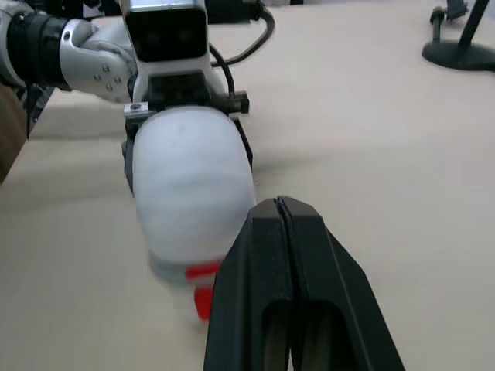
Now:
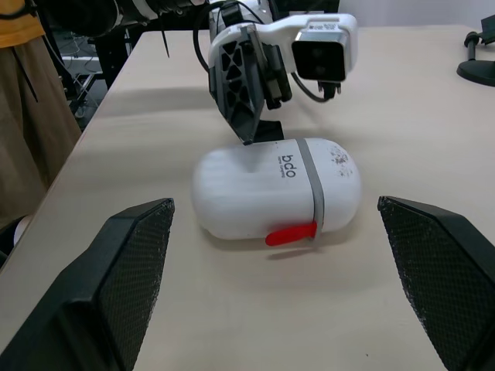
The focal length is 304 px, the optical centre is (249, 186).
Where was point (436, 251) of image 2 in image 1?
on the gripper
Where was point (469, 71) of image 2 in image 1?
[433, 53]
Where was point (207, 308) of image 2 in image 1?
out of view
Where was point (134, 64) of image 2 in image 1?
hidden
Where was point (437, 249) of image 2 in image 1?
on the gripper
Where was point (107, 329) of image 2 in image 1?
on the gripper
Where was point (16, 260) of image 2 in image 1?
out of view
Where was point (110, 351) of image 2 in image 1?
on the gripper
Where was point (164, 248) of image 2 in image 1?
on the gripper
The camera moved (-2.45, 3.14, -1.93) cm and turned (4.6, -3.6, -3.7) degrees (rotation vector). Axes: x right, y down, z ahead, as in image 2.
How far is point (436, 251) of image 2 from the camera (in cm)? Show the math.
Match in image 1: it moves with the camera, so can't triangulate
Depth by eye ≈ 7.2 cm
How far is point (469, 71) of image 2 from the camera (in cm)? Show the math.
Match in image 1: (433, 53)
Lens distortion: small
With the camera's turn undone = (433, 53) rotated by (-4.6, 3.6, 3.7) degrees = (462, 89)
Shift in y = 89 − 71 = 18 px
Pixels from centre = 89 − 186 = -97 px
Depth = (focal length × move down − pixels from centre × move ahead) / shift = (304 × 3.14 − (-97) × (-1.93)) / 18 = (954.56 − 187.21) / 18 = 767.35 / 18 = 42.6 cm
